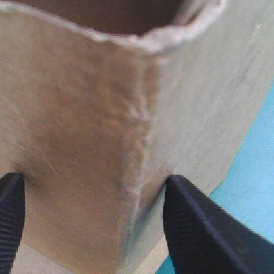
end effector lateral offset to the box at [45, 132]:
left: 0.6 inches
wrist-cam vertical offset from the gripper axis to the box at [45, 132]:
up: 1.3 inches
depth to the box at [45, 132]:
3.7 inches
